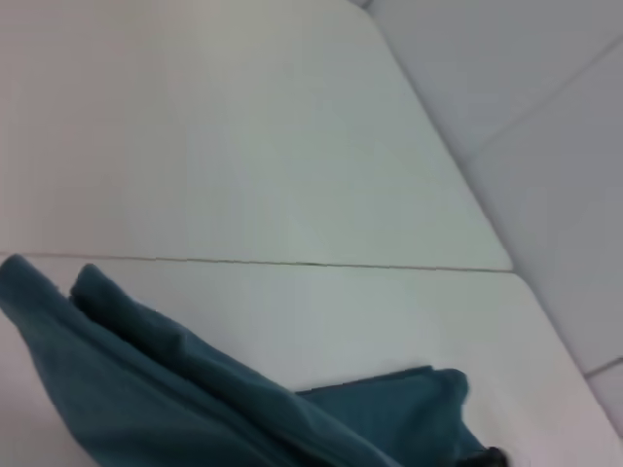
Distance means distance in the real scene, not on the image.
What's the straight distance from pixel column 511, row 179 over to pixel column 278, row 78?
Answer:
The segment joining pixel column 511, row 179 and pixel column 278, row 78 has a length of 16.2 inches.
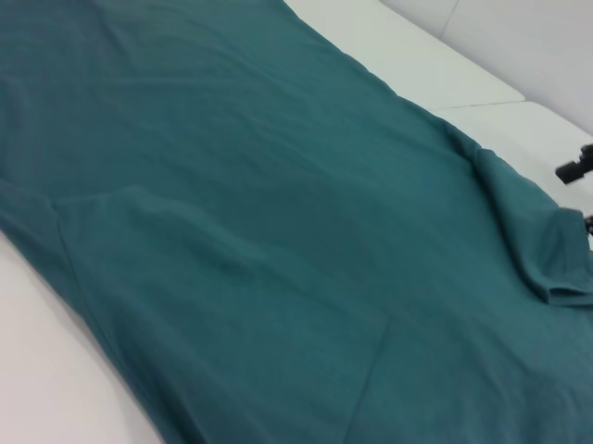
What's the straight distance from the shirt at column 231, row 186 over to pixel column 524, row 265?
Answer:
The segment joining the shirt at column 231, row 186 and pixel column 524, row 265 has a length of 9.7 inches.
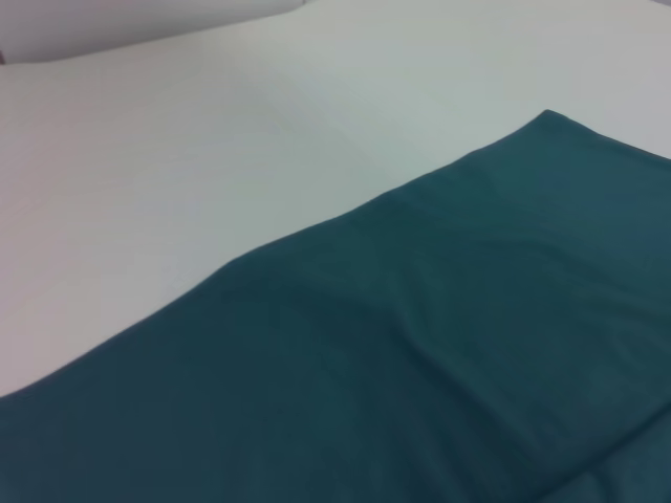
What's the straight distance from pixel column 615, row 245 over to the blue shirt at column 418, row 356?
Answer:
The segment joining pixel column 615, row 245 and the blue shirt at column 418, row 356 has a length of 6.9 inches.
